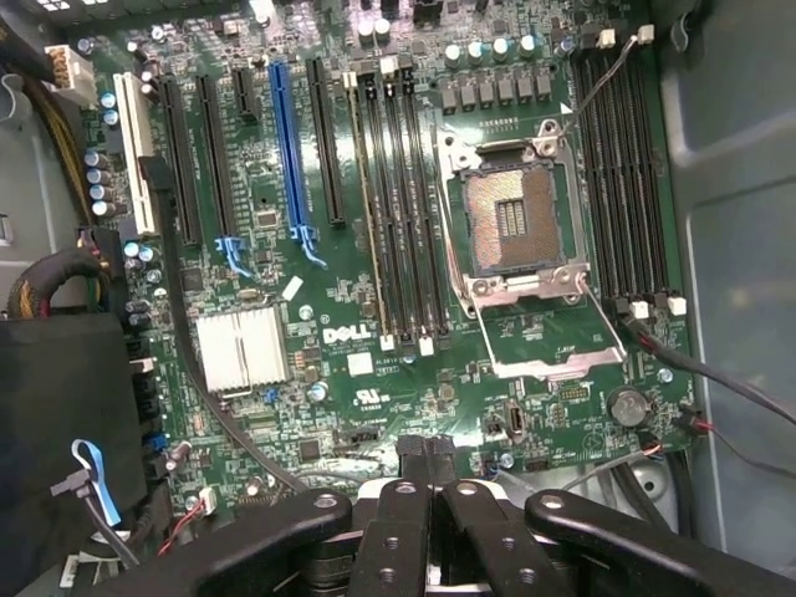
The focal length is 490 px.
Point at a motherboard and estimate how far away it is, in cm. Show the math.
Pixel: (416, 249)
Edges: (127, 270), (671, 199)
Size in pixels = √((671 - 127)² + (270 - 199)²) = 549 px
Physical size ≈ 30.6 cm
Depth = focal length × physical size / size in pixels = 490 × 30.6 / 549 = 27.3 cm
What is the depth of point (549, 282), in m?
0.267
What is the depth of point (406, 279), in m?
0.272
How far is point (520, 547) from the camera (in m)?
0.085
